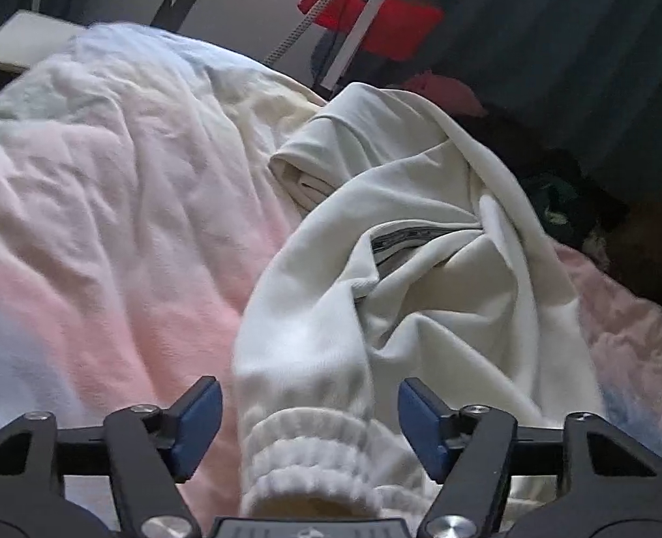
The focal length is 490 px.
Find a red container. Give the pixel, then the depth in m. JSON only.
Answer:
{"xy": [401, 23], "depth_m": 1.156}

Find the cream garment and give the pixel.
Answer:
(410, 259)

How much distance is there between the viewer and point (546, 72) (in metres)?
1.519

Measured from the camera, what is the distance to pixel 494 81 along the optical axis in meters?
1.582

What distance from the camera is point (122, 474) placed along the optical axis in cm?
7.2

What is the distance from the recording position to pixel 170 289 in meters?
0.313

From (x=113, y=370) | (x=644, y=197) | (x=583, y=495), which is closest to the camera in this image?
(x=583, y=495)

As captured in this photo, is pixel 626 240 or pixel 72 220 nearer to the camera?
pixel 72 220

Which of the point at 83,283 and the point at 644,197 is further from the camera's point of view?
the point at 644,197

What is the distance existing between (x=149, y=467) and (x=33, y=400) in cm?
17.3

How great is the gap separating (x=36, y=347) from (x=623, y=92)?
1.940 m

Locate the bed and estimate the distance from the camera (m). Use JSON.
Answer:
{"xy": [45, 220], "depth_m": 0.281}

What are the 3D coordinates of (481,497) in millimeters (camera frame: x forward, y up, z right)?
(68, -36, 24)

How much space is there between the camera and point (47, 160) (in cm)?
31.7

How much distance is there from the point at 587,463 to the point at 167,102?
462mm

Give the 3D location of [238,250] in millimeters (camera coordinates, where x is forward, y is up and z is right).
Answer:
(368, 14, -70)

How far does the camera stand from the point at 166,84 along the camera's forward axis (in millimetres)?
463

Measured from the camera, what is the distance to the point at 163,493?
0.068m

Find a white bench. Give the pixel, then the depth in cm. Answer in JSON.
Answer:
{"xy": [29, 42], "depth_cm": 92.0}

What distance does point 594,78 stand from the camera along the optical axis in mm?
1500

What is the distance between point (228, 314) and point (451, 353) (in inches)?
6.29
